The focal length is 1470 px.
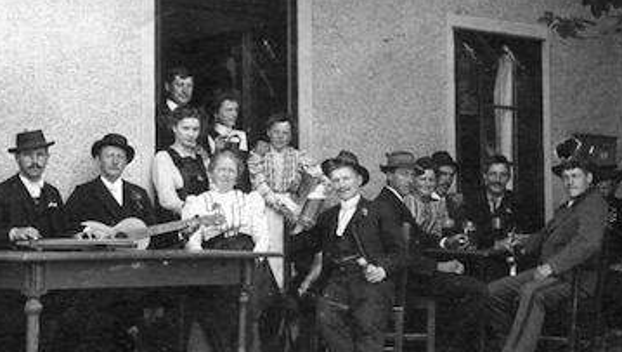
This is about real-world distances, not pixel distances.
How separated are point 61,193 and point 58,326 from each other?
116cm

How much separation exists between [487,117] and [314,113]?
87.6 inches

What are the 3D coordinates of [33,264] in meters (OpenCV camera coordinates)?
(-1.47, 0.47, 7.74)

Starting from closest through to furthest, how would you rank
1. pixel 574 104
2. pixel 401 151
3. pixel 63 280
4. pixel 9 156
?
pixel 63 280 < pixel 9 156 < pixel 401 151 < pixel 574 104

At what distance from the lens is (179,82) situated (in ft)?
33.1

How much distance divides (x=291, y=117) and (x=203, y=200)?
5.71ft

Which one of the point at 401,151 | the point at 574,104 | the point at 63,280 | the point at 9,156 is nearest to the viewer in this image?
the point at 63,280

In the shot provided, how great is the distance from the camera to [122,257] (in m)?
8.00

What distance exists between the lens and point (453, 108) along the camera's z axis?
12435mm

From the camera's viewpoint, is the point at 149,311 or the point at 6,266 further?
the point at 149,311

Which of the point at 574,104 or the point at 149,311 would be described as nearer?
the point at 149,311

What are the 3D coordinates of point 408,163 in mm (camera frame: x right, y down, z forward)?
(694, -87, 10538)

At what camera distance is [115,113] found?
1006 cm

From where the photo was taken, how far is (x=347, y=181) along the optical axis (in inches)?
349

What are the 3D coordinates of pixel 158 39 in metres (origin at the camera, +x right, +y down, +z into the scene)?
(-1.08, -0.97, 10.40)

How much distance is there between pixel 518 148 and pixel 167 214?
4.32 meters

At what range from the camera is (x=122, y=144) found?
31.0ft

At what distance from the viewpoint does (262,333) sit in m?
9.47

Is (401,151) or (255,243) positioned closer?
(255,243)

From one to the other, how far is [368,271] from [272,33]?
316 cm

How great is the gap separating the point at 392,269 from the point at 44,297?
6.94 feet

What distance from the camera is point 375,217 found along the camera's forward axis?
8.90 metres

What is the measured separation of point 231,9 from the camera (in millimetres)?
11013
